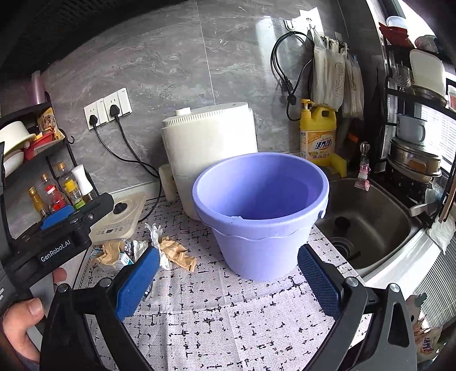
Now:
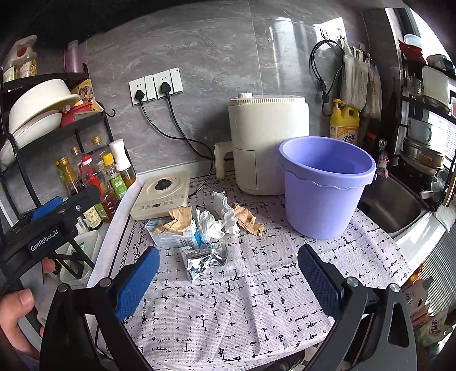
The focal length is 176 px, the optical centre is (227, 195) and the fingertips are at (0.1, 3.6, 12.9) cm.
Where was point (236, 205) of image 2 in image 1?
[163, 239]
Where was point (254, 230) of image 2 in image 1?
[186, 264]
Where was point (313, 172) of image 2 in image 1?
[218, 220]
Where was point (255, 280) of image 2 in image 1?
[175, 319]
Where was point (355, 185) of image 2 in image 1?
[275, 236]
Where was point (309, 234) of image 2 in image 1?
[244, 274]
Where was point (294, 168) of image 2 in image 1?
[200, 213]
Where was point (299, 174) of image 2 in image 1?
[205, 220]
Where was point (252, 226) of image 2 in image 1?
[184, 260]
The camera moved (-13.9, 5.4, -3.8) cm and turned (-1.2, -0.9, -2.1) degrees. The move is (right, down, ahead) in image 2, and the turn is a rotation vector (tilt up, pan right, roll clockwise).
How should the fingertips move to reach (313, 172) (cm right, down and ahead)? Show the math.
Same point in image 1: (218, 220)
Lens distortion: too large to triangulate
Depth by eye: about 23.1 cm
Right of the camera: about 12.3 cm
Down from the camera: about -3.4 cm
From the fingertips = (right, down, depth) - fingertips = (12.3, -3.4, 23.1) - (0.1, 3.6, 12.9) = (12.2, -7.0, 10.2) cm
Would closing now pinch that exact spot? no
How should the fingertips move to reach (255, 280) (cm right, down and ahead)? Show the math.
Same point in image 1: (175, 319)
Lens distortion: too large to triangulate
Depth by eye: about 27.7 cm
Right of the camera: about 4.7 cm
Down from the camera: about 14.7 cm
From the fingertips = (right, down, depth) - fingertips = (4.7, 14.7, 27.7) - (0.1, 3.6, 12.9) = (4.6, 11.1, 14.8) cm
Would closing now pinch that exact spot? no
